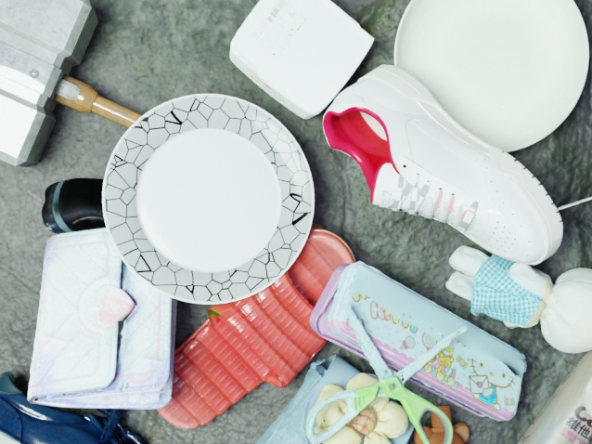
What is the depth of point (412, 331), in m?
0.756
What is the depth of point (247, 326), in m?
0.771
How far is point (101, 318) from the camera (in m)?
0.740
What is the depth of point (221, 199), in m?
0.763
